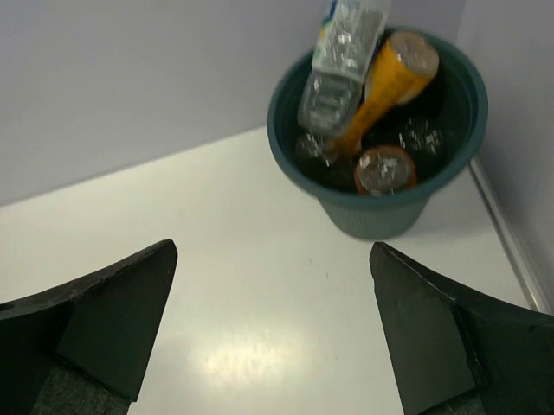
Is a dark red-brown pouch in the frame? No
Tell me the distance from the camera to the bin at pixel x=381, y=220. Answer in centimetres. 43.9
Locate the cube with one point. No cube visible
